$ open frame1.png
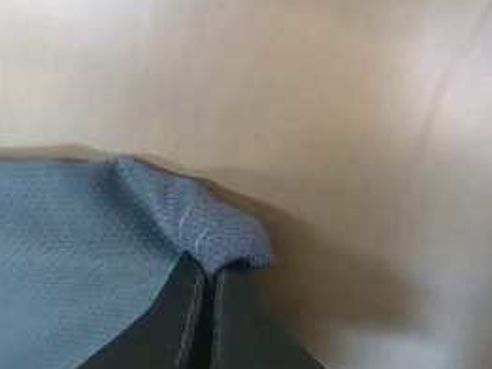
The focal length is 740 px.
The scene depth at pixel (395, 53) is 140 millimeters.
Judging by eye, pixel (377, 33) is 140 millimeters from the camera.
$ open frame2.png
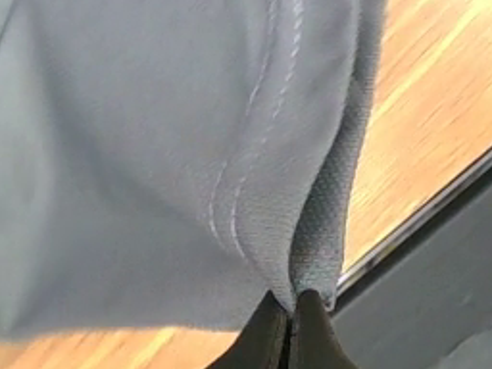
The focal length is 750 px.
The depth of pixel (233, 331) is 249 millimeters.
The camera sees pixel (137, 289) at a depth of 243 millimeters.
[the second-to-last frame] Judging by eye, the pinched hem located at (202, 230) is 139 millimeters from the camera.
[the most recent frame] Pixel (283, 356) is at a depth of 107 millimeters.
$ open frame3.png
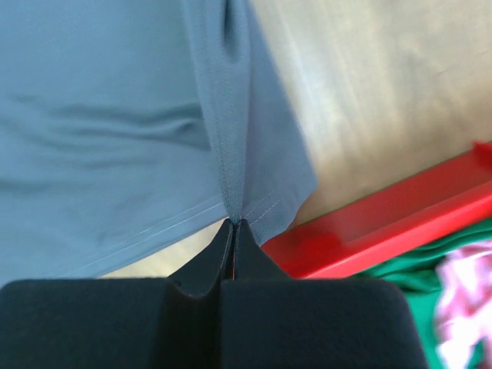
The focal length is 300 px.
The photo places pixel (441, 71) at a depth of 208 millimeters.
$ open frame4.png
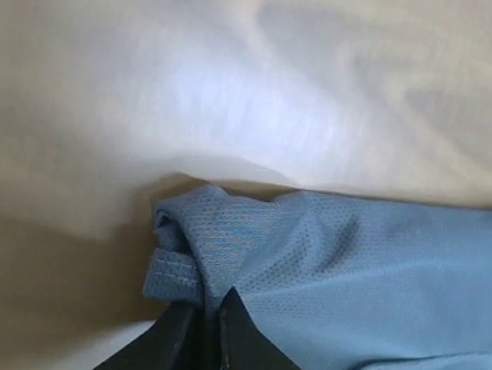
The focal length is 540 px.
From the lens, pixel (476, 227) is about 198 millimeters away.
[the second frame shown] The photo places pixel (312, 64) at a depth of 201 millimeters.
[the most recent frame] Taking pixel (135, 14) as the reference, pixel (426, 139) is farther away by 53 millimeters.
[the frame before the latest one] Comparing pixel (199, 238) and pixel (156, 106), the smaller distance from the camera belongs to pixel (156, 106).
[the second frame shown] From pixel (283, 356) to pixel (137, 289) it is 142 millimeters.
